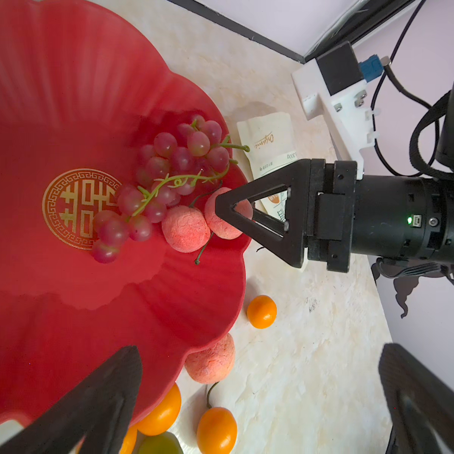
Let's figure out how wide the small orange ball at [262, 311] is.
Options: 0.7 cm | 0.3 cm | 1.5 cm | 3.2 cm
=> 3.2 cm
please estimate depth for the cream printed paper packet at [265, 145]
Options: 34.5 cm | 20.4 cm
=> 34.5 cm
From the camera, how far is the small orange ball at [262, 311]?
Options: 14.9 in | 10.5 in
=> 10.5 in
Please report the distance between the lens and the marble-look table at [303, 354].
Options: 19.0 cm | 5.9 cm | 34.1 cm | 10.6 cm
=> 34.1 cm
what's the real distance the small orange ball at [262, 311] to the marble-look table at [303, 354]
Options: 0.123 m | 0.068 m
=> 0.123 m
